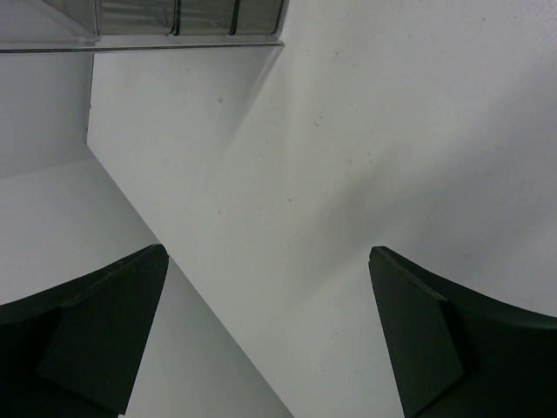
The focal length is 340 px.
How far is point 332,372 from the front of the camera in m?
0.41

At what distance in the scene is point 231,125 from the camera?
1.203 ft

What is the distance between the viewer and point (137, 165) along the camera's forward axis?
0.53 m

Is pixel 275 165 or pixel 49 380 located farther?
pixel 275 165

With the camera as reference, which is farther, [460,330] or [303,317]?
[303,317]

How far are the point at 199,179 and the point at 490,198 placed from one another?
325mm

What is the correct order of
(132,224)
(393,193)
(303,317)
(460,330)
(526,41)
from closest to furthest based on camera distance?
(460,330), (526,41), (393,193), (303,317), (132,224)

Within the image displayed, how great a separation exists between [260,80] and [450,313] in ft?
0.95

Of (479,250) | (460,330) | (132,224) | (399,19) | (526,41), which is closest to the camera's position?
(460,330)

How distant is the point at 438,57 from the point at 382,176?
0.307 ft

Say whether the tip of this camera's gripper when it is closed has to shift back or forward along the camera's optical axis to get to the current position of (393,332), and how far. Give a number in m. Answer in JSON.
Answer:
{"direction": "back", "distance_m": 0.029}

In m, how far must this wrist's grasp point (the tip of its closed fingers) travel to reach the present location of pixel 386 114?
0.17

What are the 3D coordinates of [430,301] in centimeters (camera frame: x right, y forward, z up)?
(4.0, 9.0, -2.3)

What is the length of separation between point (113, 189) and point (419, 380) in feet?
2.42

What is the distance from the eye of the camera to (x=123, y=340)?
11.0 cm

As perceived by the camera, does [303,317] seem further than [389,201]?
Yes

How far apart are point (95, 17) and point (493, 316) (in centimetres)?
21.3

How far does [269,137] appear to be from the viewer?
338 mm

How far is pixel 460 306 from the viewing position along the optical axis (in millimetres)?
80

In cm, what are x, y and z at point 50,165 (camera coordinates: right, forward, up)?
(-46.1, 67.5, 9.5)

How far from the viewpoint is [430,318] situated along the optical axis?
0.09m

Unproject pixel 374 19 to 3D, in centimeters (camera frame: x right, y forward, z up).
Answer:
(6.6, 23.8, 13.7)

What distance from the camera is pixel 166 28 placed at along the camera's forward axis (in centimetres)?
20.6

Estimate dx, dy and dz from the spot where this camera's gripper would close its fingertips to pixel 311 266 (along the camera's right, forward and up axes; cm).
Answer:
(3.8, 21.7, -4.0)

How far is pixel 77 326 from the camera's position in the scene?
8.5 cm

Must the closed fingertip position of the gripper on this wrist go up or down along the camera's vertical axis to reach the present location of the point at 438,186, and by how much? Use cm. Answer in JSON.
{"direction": "up", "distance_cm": 3.6}

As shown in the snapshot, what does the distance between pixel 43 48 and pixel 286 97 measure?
19.1 cm
